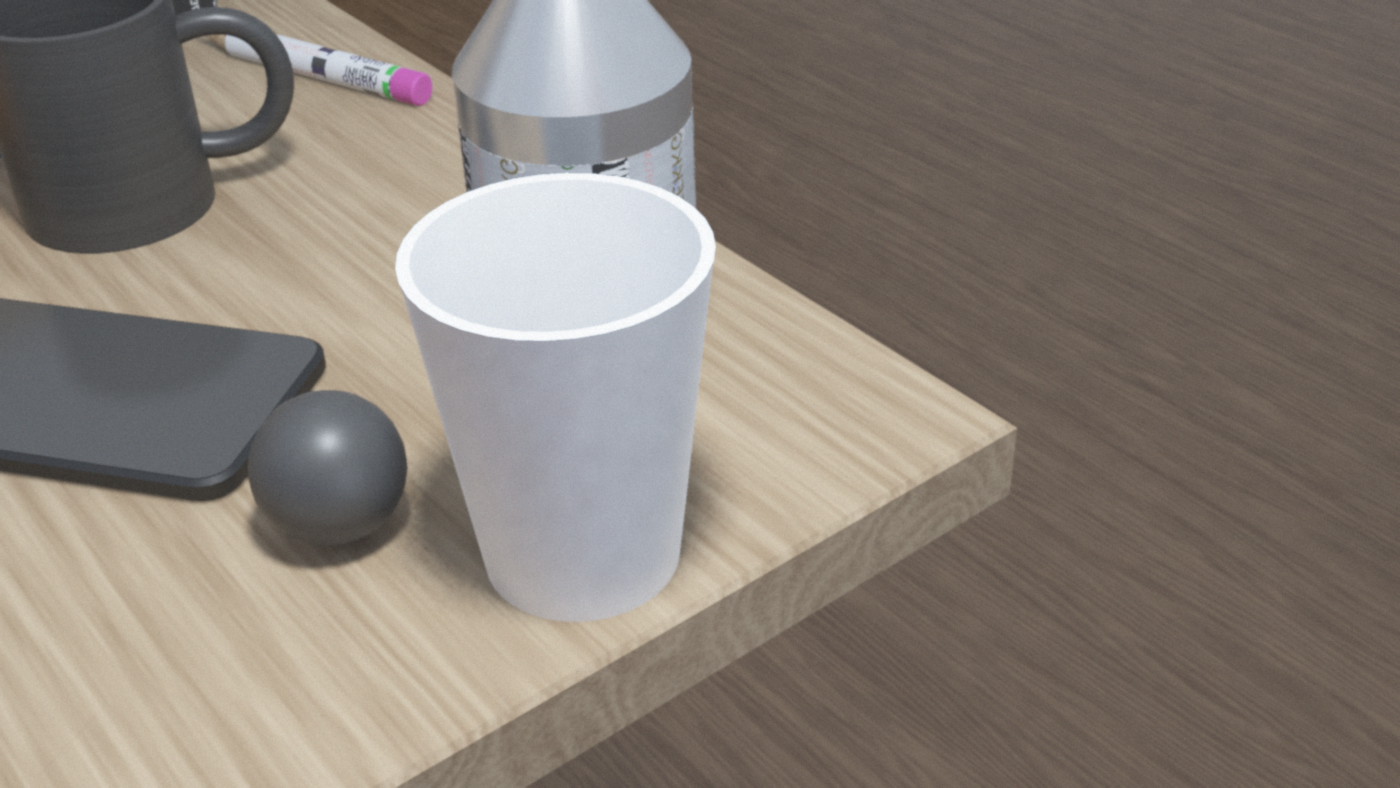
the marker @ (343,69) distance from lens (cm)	67.8
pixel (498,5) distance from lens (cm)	44.3
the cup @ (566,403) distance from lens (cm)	37.1
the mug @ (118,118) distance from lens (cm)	55.6
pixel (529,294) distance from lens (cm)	43.0
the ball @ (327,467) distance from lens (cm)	42.4
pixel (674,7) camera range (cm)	283.5
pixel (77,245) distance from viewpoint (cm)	58.0
